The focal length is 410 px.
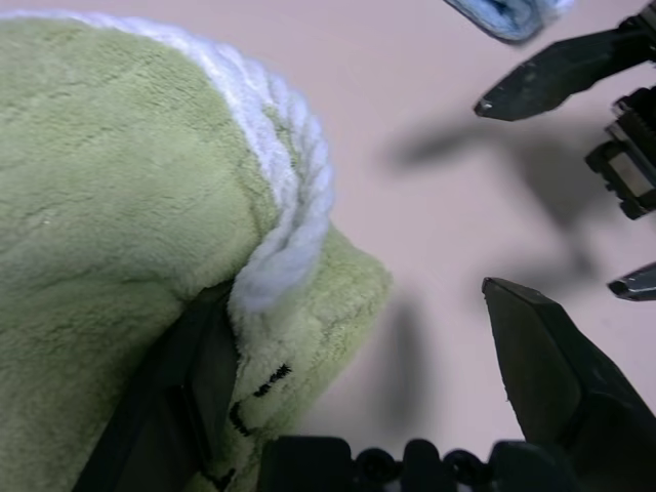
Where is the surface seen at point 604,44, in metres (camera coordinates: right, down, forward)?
(0.106, -0.079, 0.154)

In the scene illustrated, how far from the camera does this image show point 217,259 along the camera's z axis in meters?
0.111

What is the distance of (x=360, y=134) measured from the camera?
208 mm

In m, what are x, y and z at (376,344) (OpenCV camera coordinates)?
(0.019, 0.038, 0.159)

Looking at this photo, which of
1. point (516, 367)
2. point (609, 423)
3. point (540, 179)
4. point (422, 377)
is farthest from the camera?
point (540, 179)

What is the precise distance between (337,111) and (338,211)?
0.062 m

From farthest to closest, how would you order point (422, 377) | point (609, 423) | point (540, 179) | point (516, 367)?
point (540, 179) > point (422, 377) > point (516, 367) > point (609, 423)

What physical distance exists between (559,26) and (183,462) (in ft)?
1.329

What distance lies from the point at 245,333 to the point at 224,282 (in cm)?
1.6

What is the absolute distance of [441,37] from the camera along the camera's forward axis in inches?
10.89

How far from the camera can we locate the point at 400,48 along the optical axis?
25.5 centimetres

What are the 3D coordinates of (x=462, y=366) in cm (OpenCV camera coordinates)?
(5.6, 4.9, 16.6)

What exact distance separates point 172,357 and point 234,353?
1.00 inches

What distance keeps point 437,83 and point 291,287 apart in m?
0.197

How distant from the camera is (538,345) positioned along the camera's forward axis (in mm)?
87

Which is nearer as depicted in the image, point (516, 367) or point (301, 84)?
point (516, 367)

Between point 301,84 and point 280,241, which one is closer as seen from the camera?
point 280,241

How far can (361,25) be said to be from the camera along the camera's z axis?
0.836 feet

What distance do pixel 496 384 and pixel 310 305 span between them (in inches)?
3.88

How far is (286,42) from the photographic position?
0.741 feet

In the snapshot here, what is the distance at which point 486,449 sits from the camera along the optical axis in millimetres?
152

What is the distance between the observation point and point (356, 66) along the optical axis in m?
0.234
